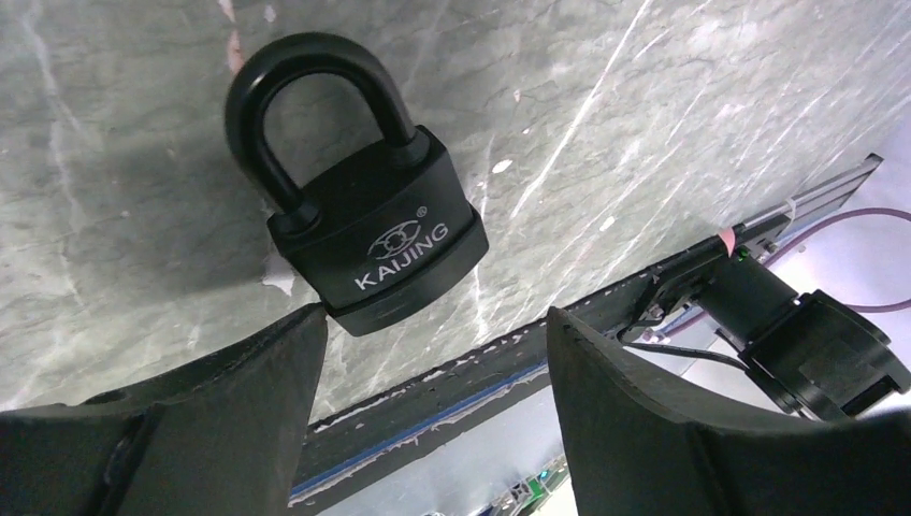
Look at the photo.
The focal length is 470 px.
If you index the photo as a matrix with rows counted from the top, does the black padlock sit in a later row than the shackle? yes
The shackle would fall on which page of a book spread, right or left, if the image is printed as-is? left
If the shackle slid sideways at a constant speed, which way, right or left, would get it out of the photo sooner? left
